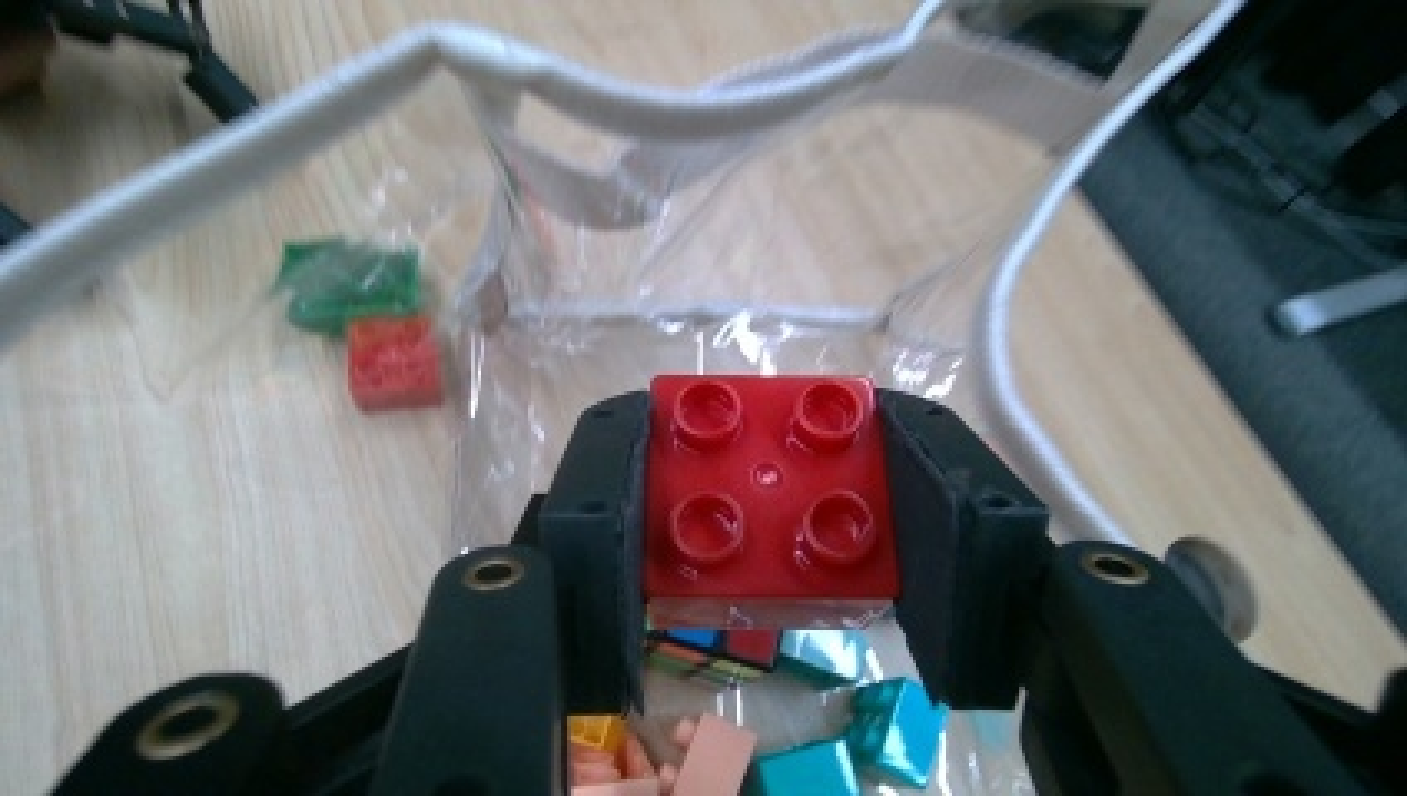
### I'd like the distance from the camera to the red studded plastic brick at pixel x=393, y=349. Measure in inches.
The depth is 11 inches.

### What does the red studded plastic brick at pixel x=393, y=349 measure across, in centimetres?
Approximately 3 centimetres.

